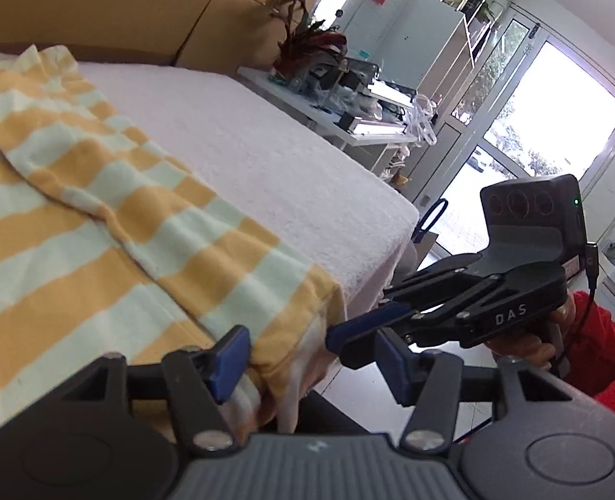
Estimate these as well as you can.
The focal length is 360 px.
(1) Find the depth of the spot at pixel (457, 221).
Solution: 234.5 cm
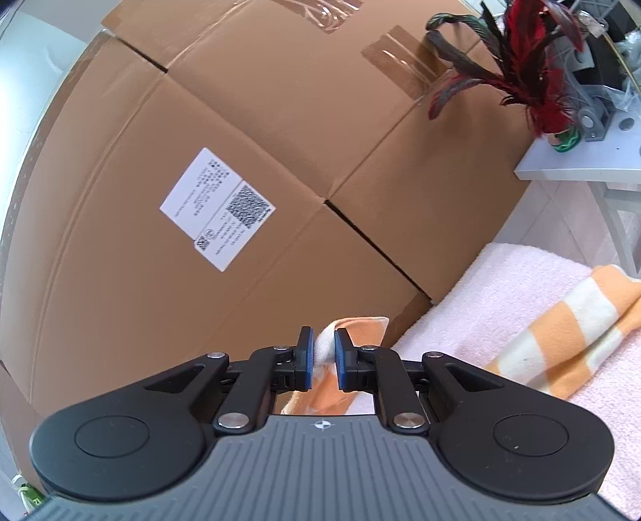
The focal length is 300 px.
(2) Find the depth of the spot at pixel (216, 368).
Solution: 8.1 cm
